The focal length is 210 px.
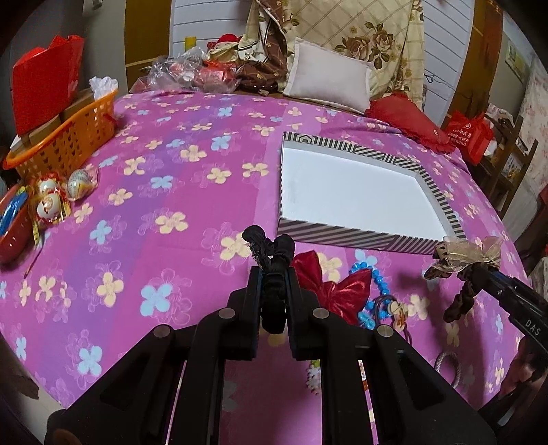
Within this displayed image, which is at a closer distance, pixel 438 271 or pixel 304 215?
pixel 438 271

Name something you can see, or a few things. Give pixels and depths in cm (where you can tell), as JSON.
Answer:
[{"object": "black scrunchie", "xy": [271, 253], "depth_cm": 13.1}, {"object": "red cushion", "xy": [405, 120], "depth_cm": 65.4}, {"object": "blue bead bracelet", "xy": [375, 277]}, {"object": "striped box", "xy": [346, 237], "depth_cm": 23.7}, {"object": "red bowl", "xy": [14, 237]}, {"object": "red bag", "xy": [44, 81]}]

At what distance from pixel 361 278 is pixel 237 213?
17.0 centimetres

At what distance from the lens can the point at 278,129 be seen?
0.422 meters

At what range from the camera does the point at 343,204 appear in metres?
0.307

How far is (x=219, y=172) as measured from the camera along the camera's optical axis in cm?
32.4

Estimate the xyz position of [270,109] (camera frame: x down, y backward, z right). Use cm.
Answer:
(-33.5, -55.4, -0.2)

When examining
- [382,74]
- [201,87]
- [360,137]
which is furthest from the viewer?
[382,74]

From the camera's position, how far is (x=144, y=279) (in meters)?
0.194

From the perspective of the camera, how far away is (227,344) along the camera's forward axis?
0.061 meters

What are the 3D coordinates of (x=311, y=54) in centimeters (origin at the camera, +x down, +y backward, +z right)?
(-81.7, -76.5, 19.6)

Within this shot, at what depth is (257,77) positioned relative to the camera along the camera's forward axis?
28.72 inches

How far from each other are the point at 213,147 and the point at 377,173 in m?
0.328

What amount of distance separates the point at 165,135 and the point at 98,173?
0.175 metres

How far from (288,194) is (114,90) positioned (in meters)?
0.481

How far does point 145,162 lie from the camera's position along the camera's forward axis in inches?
12.29

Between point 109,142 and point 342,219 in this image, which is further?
point 109,142

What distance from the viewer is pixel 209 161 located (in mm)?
343
